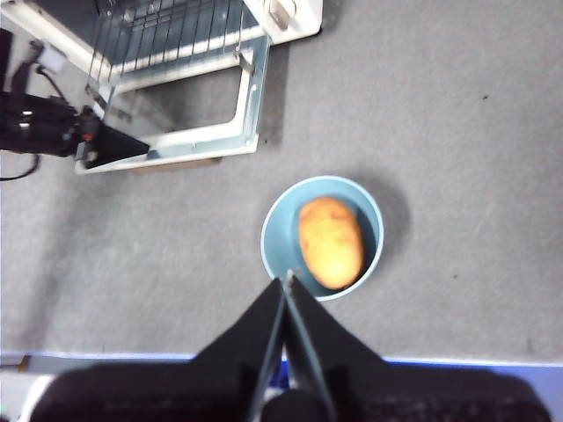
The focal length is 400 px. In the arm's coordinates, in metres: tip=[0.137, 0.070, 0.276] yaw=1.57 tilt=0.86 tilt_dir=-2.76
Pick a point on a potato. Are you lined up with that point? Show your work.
Potato: at (331, 243)
Spot straight below the gripper: (403, 347)
Error right in the image ≈ -0.045 m
Error up in the image ≈ 0.085 m
Image right, in the arm's axes = (cos(yaw), sin(yaw)) = (cos(1.57), sin(1.57)) = (0.001, 1.000)
Image up, in the arm's axes = (-sin(yaw), cos(yaw)) = (-1.000, 0.001)
Move = error right × image right + error up × image up = -0.045 × (0.001, 1.000) + 0.085 × (-1.000, 0.001) = (-0.085, -0.045) m
Target = tip + move = (0.137, 0.070) + (-0.085, -0.045) = (0.052, 0.025) m
Distance to move = √((-0.085)² + (-0.045)²) = 0.096 m
Lined up (within 0.02 m)? 0.096 ≥ 0.02, so no
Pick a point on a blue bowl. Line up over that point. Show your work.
Blue bowl: at (280, 236)
Spot straight below the gripper: (403, 347)
Error right in the image ≈ -0.107 m
Error up in the image ≈ 0.108 m
Image right, in the arm's axes = (cos(yaw), sin(yaw)) = (cos(1.57), sin(1.57)) = (0.001, 1.000)
Image up, in the arm's axes = (-sin(yaw), cos(yaw)) = (-1.000, 0.001)
Move = error right × image right + error up × image up = -0.107 × (0.001, 1.000) + 0.108 × (-1.000, 0.001) = (-0.108, -0.107) m
Target = tip + move = (0.137, 0.070) + (-0.108, -0.107) = (0.029, -0.037) m
Distance to move = √((-0.108)² + (-0.107)²) = 0.152 m
Already lined up (within 0.02 m)? 0.152 ≥ 0.02, so no
